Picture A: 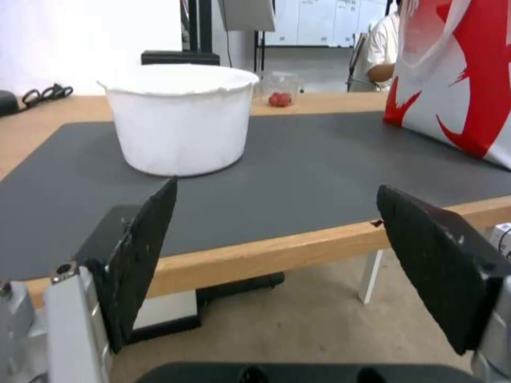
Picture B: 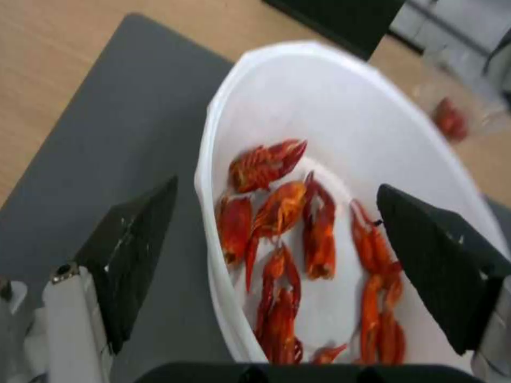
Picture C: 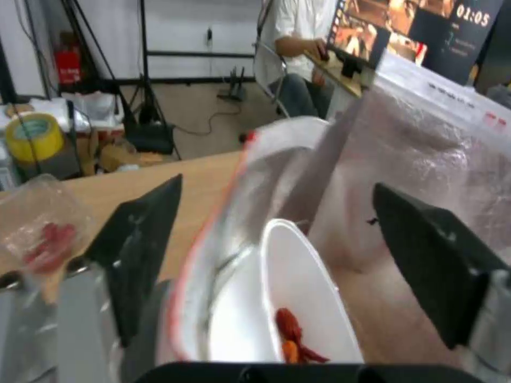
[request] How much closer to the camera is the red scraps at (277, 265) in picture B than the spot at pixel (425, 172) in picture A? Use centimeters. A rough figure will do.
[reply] 21 cm
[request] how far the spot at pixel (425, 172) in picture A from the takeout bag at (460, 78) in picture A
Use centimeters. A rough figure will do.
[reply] about 15 cm
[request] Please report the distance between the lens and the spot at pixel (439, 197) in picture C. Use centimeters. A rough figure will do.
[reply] about 32 cm
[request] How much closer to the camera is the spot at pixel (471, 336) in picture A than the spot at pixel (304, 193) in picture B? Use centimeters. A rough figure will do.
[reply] 16 cm
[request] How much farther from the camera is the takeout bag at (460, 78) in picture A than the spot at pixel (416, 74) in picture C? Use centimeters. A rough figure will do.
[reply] 13 cm
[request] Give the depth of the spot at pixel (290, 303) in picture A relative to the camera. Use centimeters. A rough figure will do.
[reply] about 127 cm
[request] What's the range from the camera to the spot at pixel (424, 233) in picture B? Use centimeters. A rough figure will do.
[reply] about 10 cm
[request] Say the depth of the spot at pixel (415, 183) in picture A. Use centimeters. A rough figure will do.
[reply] about 38 cm
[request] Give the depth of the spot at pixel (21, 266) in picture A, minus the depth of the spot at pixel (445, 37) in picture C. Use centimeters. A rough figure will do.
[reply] -92 cm
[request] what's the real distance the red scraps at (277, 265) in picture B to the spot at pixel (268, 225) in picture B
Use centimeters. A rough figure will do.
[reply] about 3 cm
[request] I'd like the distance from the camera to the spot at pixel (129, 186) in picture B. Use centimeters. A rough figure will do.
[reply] about 22 cm
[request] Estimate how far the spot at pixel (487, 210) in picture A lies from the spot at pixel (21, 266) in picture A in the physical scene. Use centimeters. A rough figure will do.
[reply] about 52 cm
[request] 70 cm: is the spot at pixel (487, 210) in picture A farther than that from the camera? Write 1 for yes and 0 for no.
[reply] 0
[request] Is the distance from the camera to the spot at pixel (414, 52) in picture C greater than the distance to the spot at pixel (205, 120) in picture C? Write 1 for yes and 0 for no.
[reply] 0
